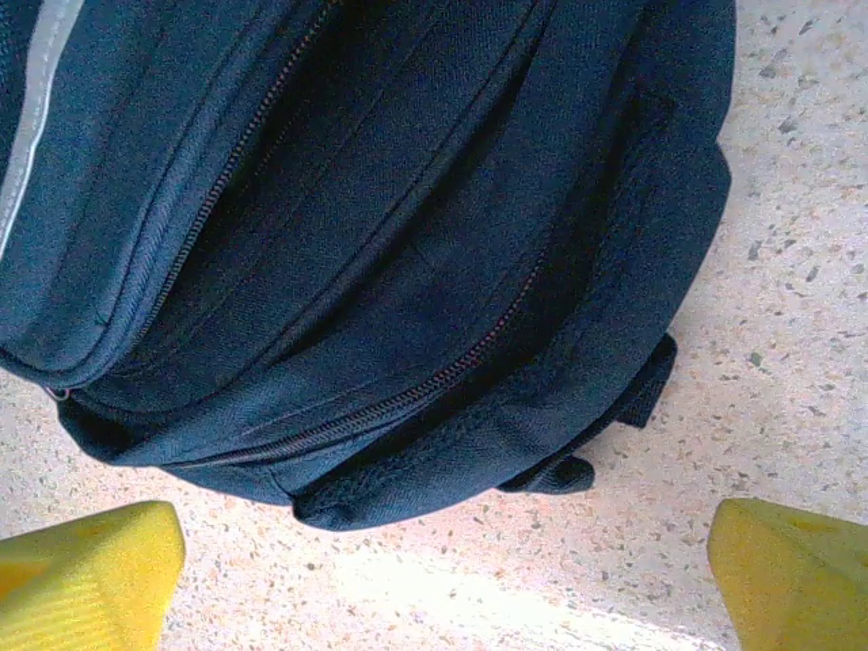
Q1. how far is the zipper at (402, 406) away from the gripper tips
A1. 4.4 centimeters

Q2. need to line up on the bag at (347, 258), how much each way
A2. Left: 2.4 centimeters, up: 2.9 centimeters

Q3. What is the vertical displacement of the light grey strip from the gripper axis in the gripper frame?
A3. Up: 7.5 centimeters

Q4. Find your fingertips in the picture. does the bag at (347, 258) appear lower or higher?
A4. Higher

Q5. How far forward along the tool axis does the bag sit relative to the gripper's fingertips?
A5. 6.0 centimeters

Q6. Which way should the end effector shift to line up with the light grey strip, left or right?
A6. Left

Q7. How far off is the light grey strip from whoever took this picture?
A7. 13.5 centimeters

